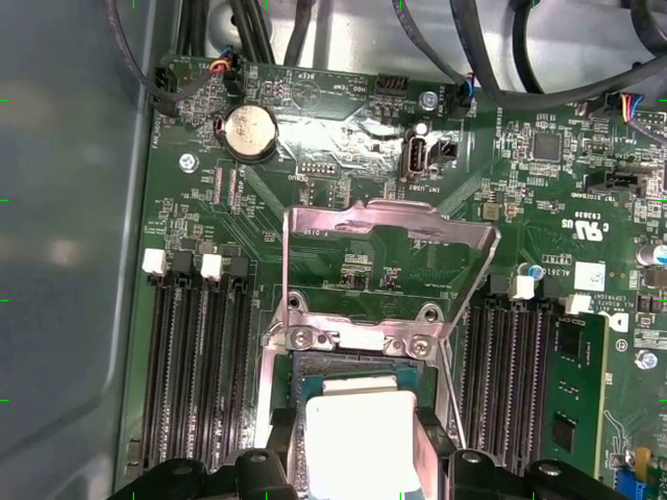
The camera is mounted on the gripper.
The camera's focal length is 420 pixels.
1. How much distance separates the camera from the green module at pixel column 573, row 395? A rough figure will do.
148mm, roughly.
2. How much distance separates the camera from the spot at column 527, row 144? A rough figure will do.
About 172mm.
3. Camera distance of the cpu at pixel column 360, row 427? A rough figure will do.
That's 149mm.
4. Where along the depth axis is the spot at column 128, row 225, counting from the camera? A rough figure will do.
It's 157mm away.
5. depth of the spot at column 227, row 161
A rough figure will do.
Estimated at 166mm.
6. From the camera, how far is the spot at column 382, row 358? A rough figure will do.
Maybe 162mm.
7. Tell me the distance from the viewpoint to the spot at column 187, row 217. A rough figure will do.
Maybe 164mm.
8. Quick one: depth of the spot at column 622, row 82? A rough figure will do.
About 163mm.
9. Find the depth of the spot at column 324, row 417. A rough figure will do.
I'd say 152mm.
